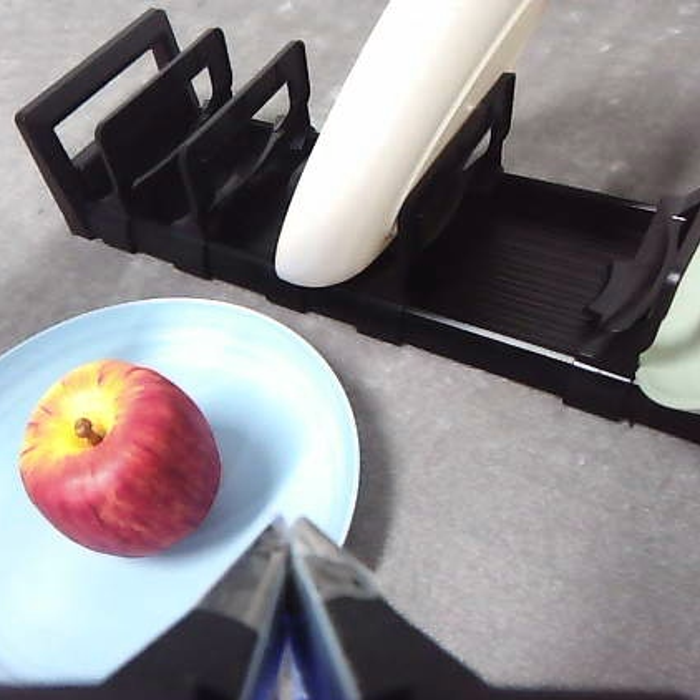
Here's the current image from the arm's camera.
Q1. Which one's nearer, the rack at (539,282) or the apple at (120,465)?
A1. The apple.

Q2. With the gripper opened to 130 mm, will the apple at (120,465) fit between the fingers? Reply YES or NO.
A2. YES.

